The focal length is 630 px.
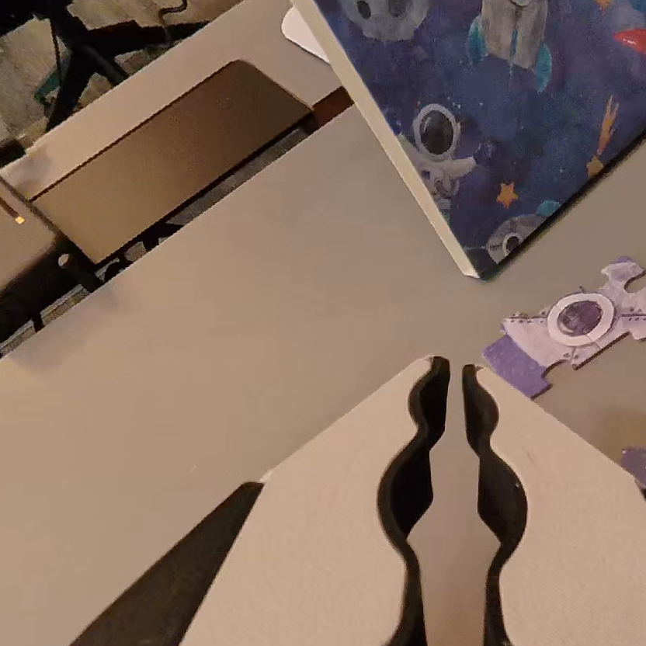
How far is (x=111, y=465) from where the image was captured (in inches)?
10.15

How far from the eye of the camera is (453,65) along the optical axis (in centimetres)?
21.1

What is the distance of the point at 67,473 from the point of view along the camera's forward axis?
0.266 m

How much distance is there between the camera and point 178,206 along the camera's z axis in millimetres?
358

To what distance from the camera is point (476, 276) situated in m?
0.233
